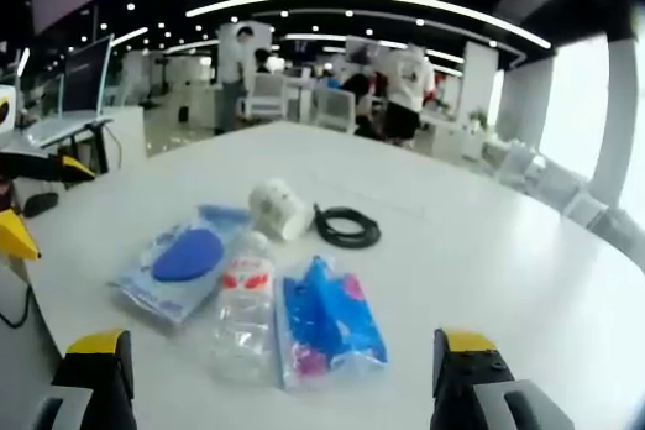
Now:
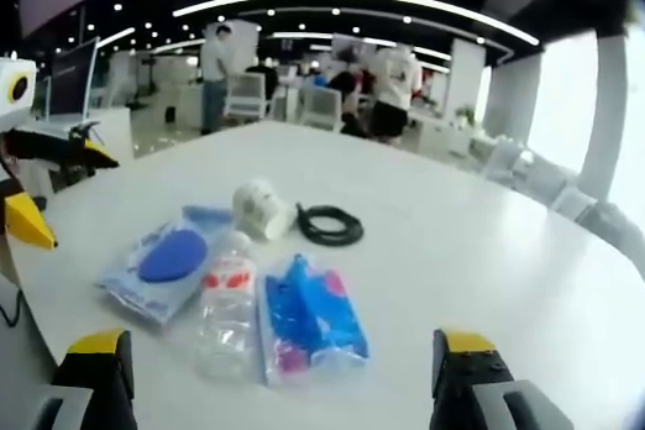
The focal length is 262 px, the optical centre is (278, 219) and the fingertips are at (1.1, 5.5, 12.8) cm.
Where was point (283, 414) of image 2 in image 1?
[300, 418]
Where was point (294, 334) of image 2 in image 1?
[312, 337]
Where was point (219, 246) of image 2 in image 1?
[235, 246]
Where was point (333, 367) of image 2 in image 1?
[352, 371]
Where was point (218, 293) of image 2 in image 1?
[236, 294]
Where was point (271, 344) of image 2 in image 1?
[288, 347]
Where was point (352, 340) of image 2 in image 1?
[371, 344]
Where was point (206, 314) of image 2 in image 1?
[224, 316]
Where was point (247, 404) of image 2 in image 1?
[261, 407]
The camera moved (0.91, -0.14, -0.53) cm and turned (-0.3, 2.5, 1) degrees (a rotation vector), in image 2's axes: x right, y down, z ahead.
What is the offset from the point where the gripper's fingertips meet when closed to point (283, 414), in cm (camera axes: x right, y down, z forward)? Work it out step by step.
Same point in image 1: (300, 418)
Lens distortion: too large to triangulate
Depth ≈ 17.7 cm
Right of the camera ≈ 0.4 cm
Down from the camera ≈ 16.5 cm
Offset = (right, down, depth) - fingertips = (0.4, 16.5, 17.7) - (1.1, 5.5, 12.8) = (-0.7, 11.0, 4.9) cm
Between the fingers? no
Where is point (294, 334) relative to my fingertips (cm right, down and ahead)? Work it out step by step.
Same point in image 1: (312, 337)
Lens distortion: small
With the camera's turn undone = (312, 337) rotated by (0.3, -2.5, -1) degrees = (302, 334)
Parallax in x = 302 - 294 = 8 px, too small to triangulate
Depth ≈ 23.6 cm
Right of the camera ≈ 1.5 cm
Down from the camera ≈ 11.0 cm
Offset = (right, down, depth) - fingertips = (1.5, 11.0, 23.6) - (1.1, 5.5, 12.8) = (0.4, 5.5, 10.8) cm
Between the fingers? no
